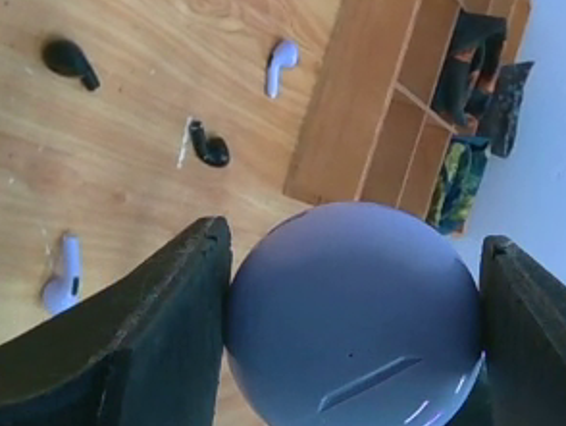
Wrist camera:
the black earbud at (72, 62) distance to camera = 11.1 inches
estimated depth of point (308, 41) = 17.9 inches
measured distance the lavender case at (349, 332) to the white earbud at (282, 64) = 12.0 inches
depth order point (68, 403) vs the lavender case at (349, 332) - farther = the lavender case at (349, 332)
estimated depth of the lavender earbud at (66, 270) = 12.7 inches
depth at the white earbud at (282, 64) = 16.5 inches
